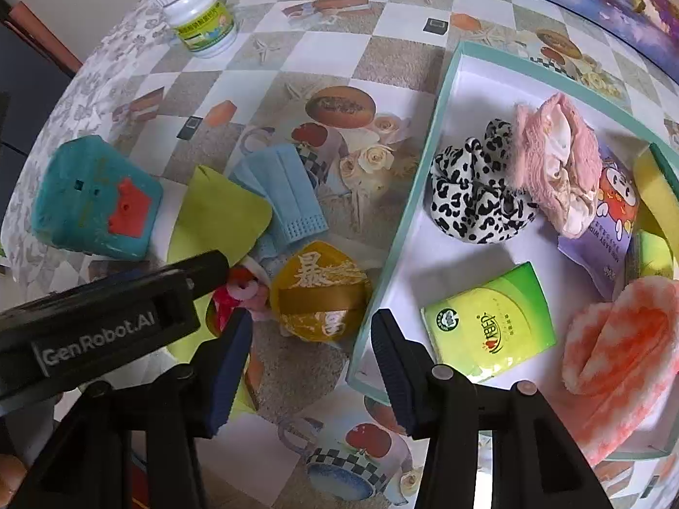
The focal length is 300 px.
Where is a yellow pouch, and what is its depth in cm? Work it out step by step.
Location: (320, 289)
Opposite edges: (291, 335), (351, 258)
Size in the image = sqrt((351 - 291)^2 + (335 - 258)^2) = 98 px
Physical size ≈ 5.1 cm
Depth = focal length * physical size / size in the image = 300 * 5.1 / 98 = 15.6 cm
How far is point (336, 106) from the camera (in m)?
0.207
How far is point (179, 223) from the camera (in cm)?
17.8
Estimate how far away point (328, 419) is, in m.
0.151
